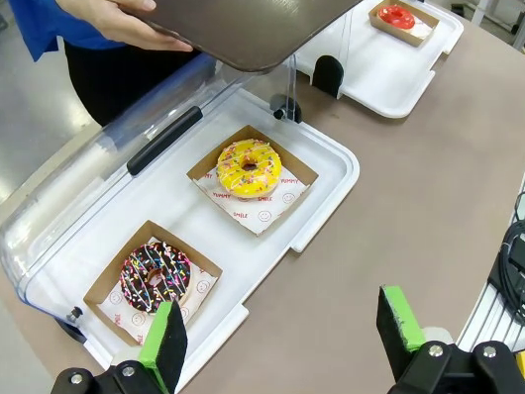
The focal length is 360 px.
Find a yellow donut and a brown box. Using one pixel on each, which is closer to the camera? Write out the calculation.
Yellow donut: at (249, 164), depth ≈ 51.7 cm
Brown box: at (96, 295), depth ≈ 42.2 cm
Comparison: 42.2 < 51.7
Closer to the camera: brown box
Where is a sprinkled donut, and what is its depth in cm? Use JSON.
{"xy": [156, 271], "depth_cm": 42.1}
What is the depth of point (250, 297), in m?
0.45
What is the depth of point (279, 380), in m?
0.40
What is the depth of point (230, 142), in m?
0.53
